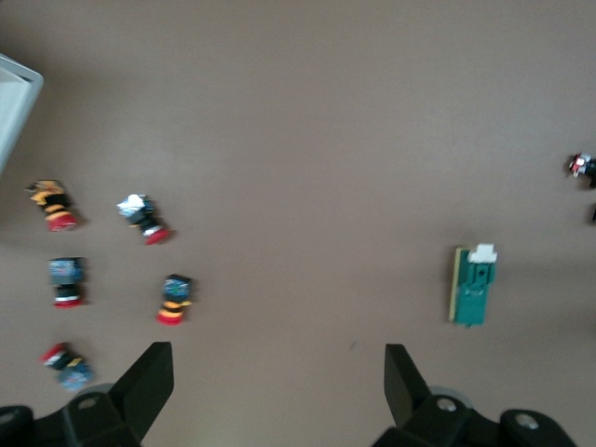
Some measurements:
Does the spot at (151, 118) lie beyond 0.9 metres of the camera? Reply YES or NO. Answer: NO.
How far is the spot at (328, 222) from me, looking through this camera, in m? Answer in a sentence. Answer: It's 0.581 metres away.
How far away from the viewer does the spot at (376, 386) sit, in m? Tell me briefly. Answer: Estimated at 0.615 metres.
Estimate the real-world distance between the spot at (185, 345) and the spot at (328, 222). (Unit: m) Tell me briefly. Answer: approx 0.316 metres
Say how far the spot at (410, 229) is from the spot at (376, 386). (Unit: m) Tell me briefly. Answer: Looks like 0.274 metres.
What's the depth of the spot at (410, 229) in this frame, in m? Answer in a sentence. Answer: It's 0.584 metres away.
